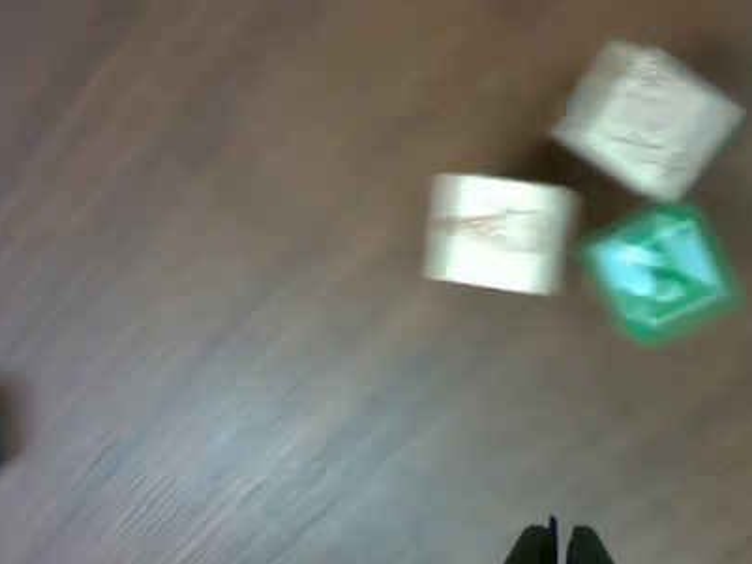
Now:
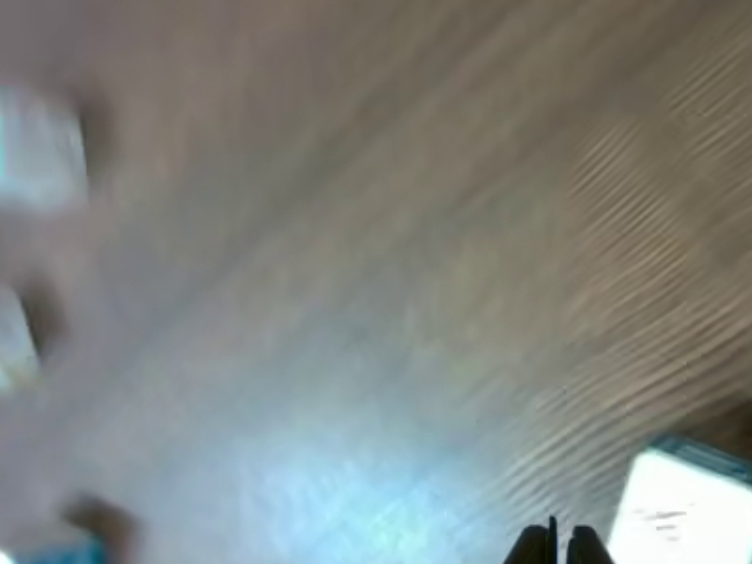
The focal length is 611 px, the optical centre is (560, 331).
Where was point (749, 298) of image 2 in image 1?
[514, 43]
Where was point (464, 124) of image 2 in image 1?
out of view
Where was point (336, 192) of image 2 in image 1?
[129, 22]
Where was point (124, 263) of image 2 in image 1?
out of view
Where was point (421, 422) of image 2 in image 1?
[266, 219]
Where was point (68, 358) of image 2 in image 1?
out of view
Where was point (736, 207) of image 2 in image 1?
out of view
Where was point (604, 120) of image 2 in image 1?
out of view
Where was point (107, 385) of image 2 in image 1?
out of view
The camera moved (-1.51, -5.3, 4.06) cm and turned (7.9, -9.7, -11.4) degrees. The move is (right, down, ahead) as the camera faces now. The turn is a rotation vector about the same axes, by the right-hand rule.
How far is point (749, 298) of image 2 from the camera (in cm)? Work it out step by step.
Match in image 1: (514, 43)
Lens distortion: small
Without the rotation = (514, 43) rotated by (-7.9, 9.7, 11.4) degrees = (664, 145)
Parallax in y = 145 - 298 = -153 px
Pixels from centre = 145 - 331 = -186 px
Depth = (focal length · move down - pixels from centre · move ahead) / parallax = (611 · (-5.3) - (-186) · 4.06) / (-153) = (-3238.3 - (-755.16)) / (-153) = -2483.14 / (-153) = 16.2 cm
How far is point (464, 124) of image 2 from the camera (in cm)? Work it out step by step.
Match in image 1: out of view, so can't triangulate
Depth by eye ≈ 18.7 cm
